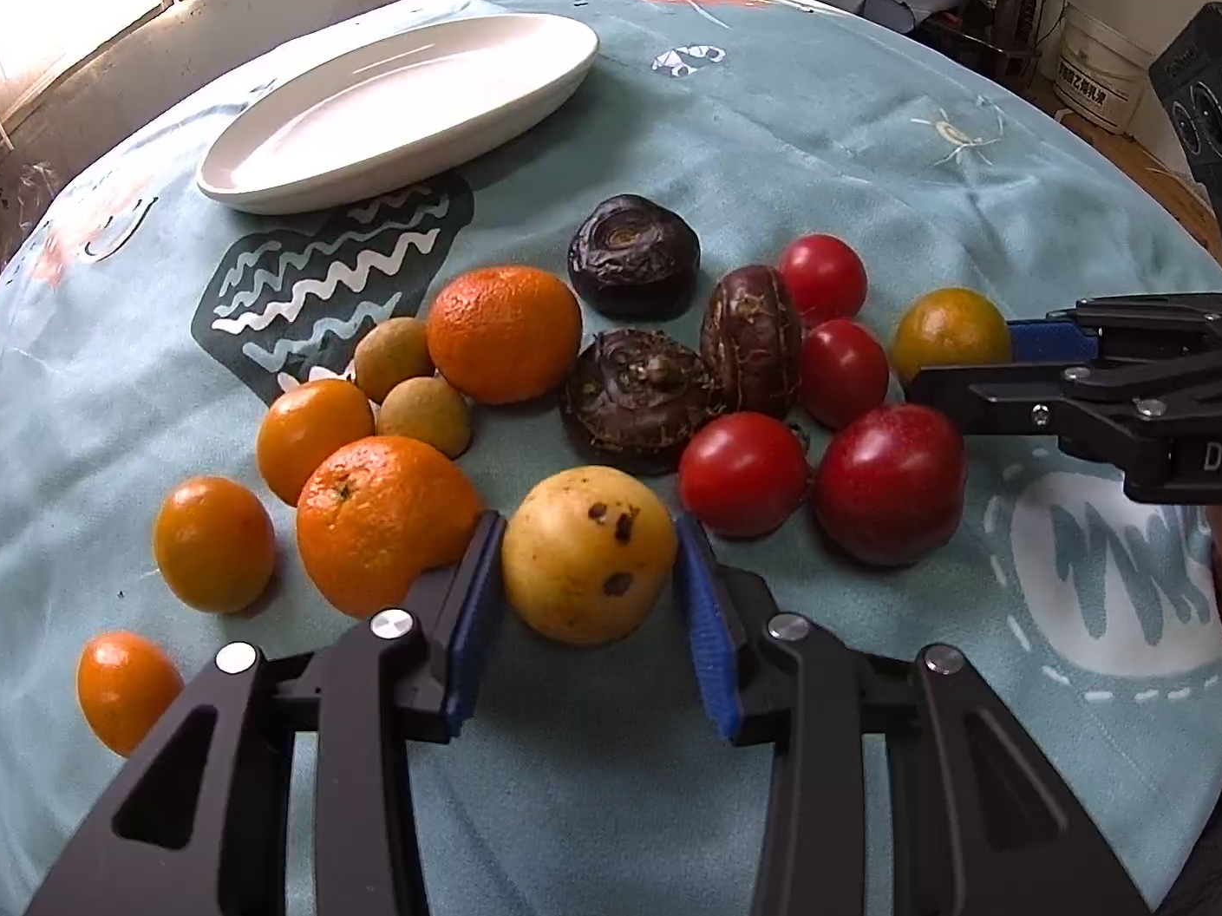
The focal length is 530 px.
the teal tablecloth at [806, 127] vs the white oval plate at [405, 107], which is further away white oval plate
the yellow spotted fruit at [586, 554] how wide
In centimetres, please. 3.5
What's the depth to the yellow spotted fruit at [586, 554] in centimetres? 9.7
